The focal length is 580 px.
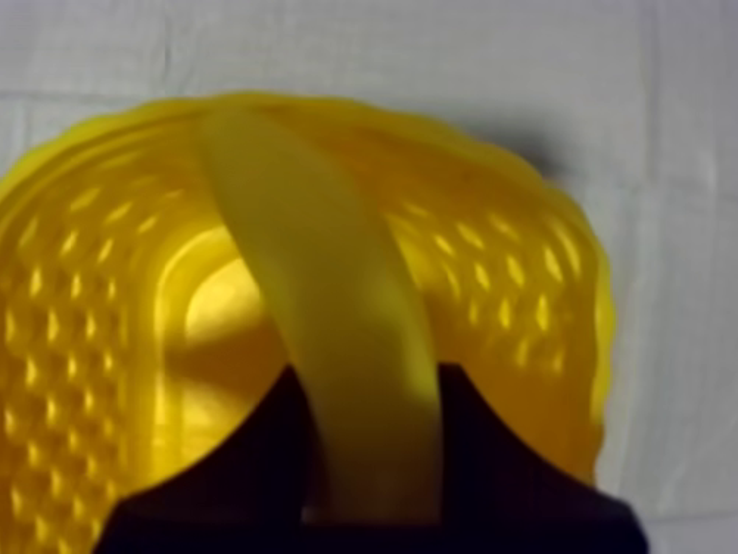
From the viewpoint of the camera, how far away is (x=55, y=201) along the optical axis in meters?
0.149

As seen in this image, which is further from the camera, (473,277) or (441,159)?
(473,277)

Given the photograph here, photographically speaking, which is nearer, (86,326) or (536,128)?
(86,326)

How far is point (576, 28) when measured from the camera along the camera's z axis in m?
0.257

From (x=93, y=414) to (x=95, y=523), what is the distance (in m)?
0.044

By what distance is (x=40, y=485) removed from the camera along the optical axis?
0.163 m

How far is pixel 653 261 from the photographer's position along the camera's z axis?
0.256 metres

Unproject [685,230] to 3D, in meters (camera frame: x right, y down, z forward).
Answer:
(0.160, -0.024, 0.258)

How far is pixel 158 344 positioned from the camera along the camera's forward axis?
0.226 metres

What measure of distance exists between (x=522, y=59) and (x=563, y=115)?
0.033 meters

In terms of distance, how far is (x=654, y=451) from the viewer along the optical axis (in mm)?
254

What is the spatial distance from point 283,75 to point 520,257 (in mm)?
136

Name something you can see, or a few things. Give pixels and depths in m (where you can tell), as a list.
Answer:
- banana (323, 280)
- basket (44, 295): 0.165 m

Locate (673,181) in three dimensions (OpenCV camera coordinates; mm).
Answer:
(154, -49, 258)

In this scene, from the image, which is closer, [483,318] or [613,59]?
[483,318]

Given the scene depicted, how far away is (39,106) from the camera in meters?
0.234

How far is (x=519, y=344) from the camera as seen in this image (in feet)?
0.631

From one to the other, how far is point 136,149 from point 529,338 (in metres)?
0.137
